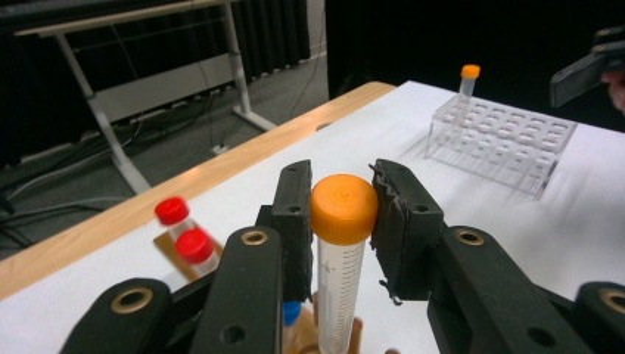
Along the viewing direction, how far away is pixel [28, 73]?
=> Approx. 5 ft.
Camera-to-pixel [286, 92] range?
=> Approx. 8 ft.
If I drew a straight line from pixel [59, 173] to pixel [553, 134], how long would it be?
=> Approx. 7 ft.
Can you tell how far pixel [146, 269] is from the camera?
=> Approx. 1 ft.
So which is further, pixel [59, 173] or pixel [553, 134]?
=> Pixel [59, 173].
